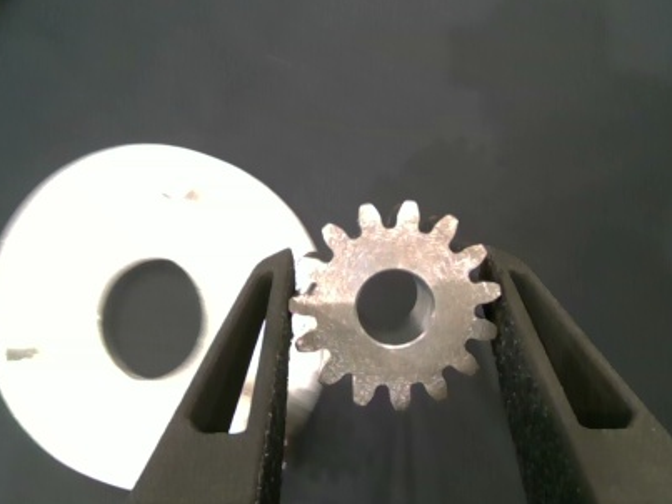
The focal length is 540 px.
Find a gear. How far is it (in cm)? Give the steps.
Pixel: (397, 366)
Edges: (312, 263), (465, 339)
Span in pixels = sqrt((465 - 312)^2 + (339 - 263)^2) = 171 px
True span ≈ 3.4 cm
Distance from the camera = focal length * true span / span in pixels = 540 * 3.4 / 171 = 10.7 cm
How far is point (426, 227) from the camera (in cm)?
20.7
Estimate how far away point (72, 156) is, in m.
0.224
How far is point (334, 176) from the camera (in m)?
0.212
